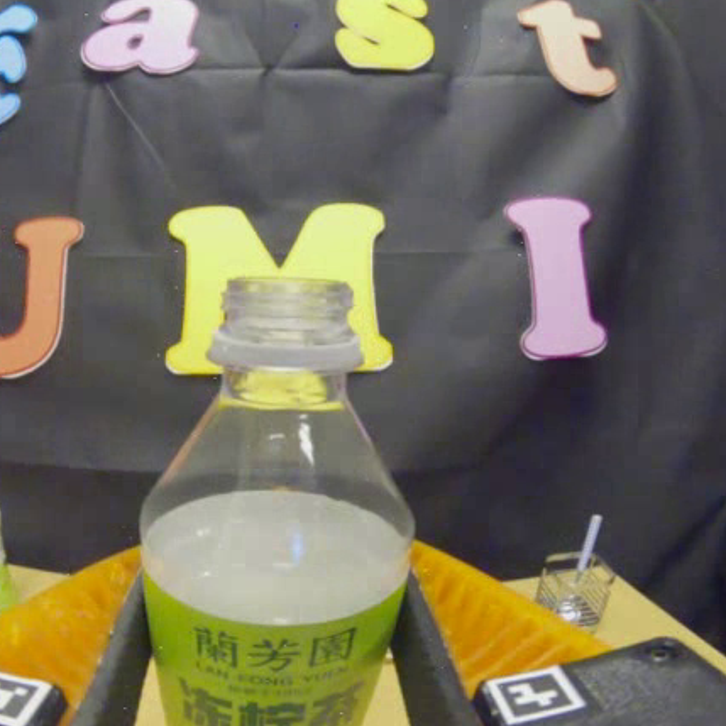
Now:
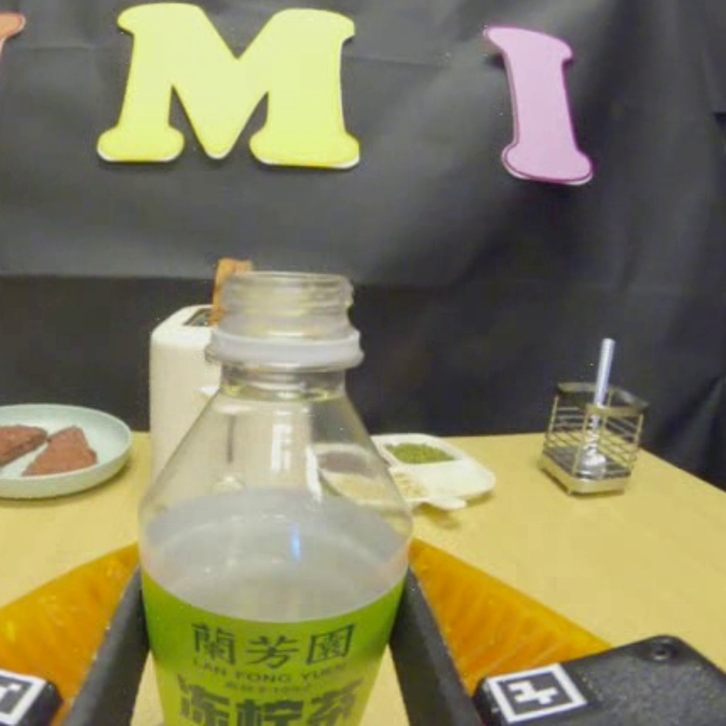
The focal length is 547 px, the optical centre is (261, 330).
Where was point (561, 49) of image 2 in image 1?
[578, 212]
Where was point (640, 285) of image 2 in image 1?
[654, 428]
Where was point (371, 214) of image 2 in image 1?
[404, 411]
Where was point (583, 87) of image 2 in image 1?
[601, 243]
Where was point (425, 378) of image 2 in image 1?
[447, 536]
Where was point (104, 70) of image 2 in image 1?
[162, 282]
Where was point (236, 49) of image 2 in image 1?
[278, 257]
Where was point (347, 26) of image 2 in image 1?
[377, 219]
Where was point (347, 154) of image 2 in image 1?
[382, 357]
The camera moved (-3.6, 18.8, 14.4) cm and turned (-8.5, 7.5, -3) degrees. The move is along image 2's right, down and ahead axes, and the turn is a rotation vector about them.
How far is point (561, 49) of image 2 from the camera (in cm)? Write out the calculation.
In image 1: (578, 212)
Lens distortion: too large to triangulate
Depth: about 65.7 cm
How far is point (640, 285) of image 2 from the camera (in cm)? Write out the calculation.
In image 1: (654, 428)
Lens distortion: too large to triangulate
Depth: about 69.8 cm
